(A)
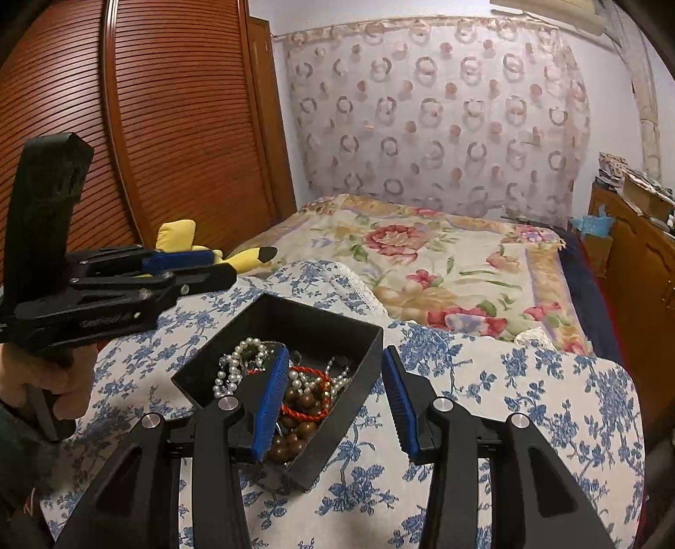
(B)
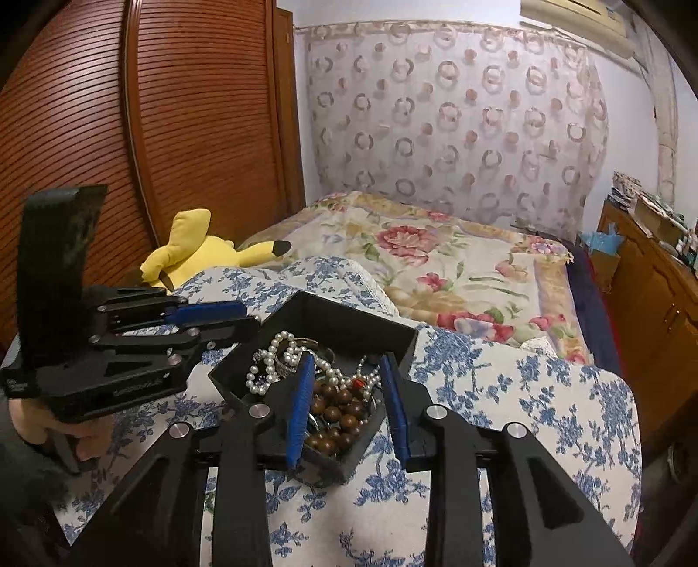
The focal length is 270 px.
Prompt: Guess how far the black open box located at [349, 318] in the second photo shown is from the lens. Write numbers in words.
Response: Twenty-five centimetres.

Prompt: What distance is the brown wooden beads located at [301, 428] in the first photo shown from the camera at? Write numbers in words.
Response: Sixteen centimetres.

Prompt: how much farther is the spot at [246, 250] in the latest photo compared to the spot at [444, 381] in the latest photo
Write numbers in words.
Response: Forty-seven centimetres.

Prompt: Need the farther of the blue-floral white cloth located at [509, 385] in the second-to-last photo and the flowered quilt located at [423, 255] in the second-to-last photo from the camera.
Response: The flowered quilt.

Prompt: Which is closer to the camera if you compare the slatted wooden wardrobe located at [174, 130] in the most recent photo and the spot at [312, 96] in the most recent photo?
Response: The slatted wooden wardrobe located at [174, 130] in the most recent photo.

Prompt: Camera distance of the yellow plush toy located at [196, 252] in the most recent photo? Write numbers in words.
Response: Sixty-three centimetres.

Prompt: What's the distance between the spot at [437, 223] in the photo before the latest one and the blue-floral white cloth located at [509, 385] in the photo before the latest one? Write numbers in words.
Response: One hundred seven centimetres.

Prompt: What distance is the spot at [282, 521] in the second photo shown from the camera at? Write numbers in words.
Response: Fourteen centimetres.

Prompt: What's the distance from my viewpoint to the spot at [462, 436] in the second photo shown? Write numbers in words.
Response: Seven centimetres.

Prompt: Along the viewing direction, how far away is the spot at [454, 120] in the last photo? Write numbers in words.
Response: One hundred forty-eight centimetres.

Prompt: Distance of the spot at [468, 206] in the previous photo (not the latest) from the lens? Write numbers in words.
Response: One hundred seventy-nine centimetres.

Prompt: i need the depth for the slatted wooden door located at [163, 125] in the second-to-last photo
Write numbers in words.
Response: Sixty-nine centimetres.

